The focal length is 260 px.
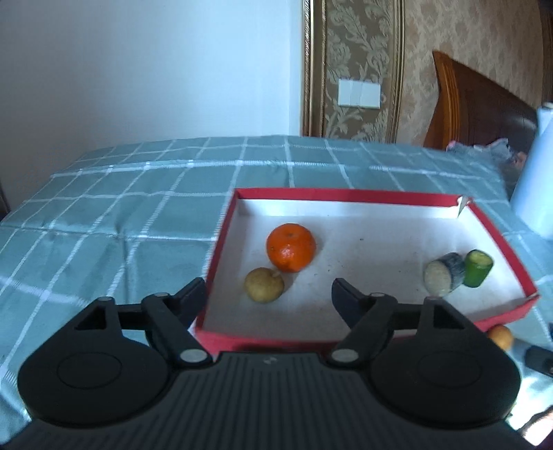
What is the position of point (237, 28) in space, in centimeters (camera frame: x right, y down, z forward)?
(-9.6, -58.8, 63.5)

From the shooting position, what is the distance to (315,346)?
0.136 meters

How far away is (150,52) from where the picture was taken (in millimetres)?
610

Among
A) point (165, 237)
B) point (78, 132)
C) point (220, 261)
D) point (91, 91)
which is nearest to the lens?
point (220, 261)

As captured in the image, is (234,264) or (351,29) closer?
(234,264)

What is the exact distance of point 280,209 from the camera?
0.299 metres

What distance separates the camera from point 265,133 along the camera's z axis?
0.841 m

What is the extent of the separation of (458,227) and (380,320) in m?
0.296

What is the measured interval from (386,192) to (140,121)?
0.764m

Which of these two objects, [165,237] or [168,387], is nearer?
[168,387]

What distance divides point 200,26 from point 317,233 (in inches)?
28.94

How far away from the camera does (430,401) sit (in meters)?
0.037

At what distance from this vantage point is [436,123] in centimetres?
87.9

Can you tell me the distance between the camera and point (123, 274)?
0.221 m

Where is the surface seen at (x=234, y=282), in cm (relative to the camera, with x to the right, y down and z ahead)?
(-3.0, 5.5, 21.5)

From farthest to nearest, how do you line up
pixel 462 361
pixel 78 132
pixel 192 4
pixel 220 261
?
pixel 78 132, pixel 192 4, pixel 220 261, pixel 462 361

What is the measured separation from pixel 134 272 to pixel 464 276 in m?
0.328

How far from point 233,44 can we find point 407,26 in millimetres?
686

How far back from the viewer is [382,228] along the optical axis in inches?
10.95

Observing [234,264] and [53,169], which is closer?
[234,264]

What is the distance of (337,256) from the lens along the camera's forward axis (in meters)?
0.243

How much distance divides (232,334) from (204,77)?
2.504ft

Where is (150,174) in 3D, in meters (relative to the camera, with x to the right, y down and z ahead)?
(-0.209, -0.079, 0.419)
